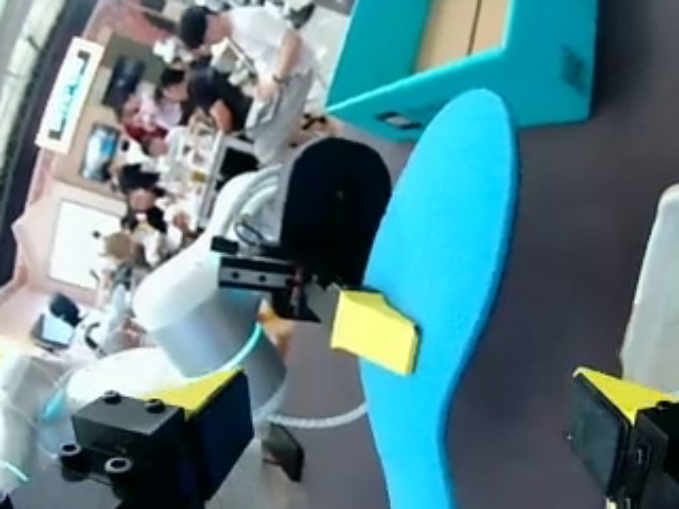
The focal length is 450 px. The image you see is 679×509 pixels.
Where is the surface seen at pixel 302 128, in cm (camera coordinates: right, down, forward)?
(-23.4, -74.6, 259.6)

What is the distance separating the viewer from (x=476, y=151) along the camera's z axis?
0.166 meters

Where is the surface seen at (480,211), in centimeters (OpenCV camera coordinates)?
(5.1, -1.6, 15.6)

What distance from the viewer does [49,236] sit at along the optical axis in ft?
18.665

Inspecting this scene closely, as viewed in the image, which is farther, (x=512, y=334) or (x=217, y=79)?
(x=217, y=79)

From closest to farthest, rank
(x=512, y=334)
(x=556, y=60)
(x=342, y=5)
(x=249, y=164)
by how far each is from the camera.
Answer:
(x=556, y=60) → (x=512, y=334) → (x=342, y=5) → (x=249, y=164)

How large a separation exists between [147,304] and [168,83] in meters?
2.854

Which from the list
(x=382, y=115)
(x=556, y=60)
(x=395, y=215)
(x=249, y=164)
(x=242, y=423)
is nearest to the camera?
(x=242, y=423)

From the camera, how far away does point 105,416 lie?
0.072 metres

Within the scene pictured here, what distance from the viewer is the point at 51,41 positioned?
5.125 metres

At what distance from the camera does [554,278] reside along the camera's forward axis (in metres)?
0.403

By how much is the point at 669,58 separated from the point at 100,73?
7.076 metres

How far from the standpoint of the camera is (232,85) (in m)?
2.797

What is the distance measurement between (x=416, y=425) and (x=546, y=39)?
357 millimetres

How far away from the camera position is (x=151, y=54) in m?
5.846

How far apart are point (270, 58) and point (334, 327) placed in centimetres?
223.2

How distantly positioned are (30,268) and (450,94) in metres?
7.042

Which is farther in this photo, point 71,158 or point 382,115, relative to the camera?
point 71,158

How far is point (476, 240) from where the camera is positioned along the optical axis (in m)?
0.154

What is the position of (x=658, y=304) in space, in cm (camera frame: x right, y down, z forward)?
(21.4, 3.9, 24.7)

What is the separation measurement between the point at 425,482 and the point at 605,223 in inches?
12.07

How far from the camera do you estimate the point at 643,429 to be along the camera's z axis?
2.64 inches
